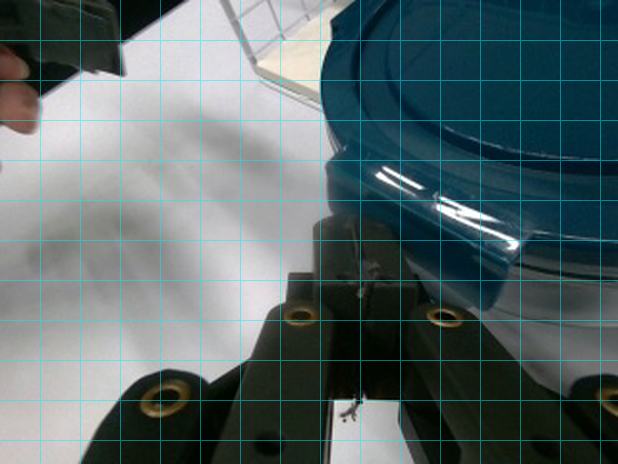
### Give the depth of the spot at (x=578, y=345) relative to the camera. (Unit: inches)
5.5 inches

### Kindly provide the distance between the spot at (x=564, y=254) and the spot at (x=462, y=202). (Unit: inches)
0.8 inches

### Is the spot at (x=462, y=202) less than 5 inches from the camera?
yes

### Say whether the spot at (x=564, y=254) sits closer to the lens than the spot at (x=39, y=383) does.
yes

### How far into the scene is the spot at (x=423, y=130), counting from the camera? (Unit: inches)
3.9 inches

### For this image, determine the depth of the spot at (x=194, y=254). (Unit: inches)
8.6 inches

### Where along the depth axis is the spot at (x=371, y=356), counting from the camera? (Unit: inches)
3.2 inches

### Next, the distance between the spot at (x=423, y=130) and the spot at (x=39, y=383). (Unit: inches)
8.3 inches

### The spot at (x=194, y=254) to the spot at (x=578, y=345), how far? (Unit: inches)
6.8 inches

